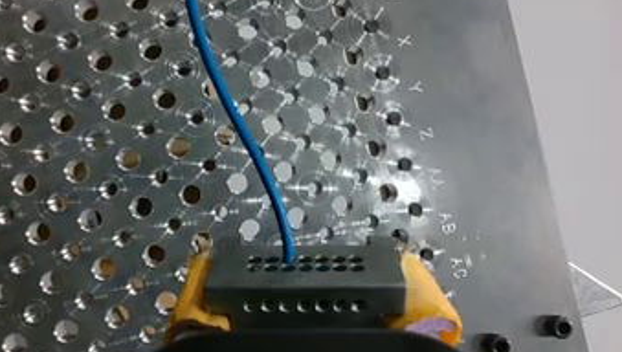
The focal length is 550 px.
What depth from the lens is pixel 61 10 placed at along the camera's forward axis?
0.712 feet

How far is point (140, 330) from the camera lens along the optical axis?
0.219 m

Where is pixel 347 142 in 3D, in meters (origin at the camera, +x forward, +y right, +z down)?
(0.233, 0.015, -0.014)

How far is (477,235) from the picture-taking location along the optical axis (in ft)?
0.790

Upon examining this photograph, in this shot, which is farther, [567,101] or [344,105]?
[567,101]

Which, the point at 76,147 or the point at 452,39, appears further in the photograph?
the point at 452,39

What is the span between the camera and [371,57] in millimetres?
235

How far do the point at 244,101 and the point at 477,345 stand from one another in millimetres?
144

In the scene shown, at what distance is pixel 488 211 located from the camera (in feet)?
0.794

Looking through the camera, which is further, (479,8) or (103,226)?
(479,8)

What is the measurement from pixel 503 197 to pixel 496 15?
0.078 m

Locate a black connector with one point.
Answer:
(305,279)

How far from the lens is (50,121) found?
0.706 feet

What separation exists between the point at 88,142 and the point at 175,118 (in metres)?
0.035

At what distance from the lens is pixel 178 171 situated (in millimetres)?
222

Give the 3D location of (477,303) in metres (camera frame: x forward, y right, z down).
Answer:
(0.240, 0.072, 0.055)

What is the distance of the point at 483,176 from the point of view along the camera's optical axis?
242 mm

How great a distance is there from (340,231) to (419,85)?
0.233 feet

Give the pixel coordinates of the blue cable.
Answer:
(228, 99)
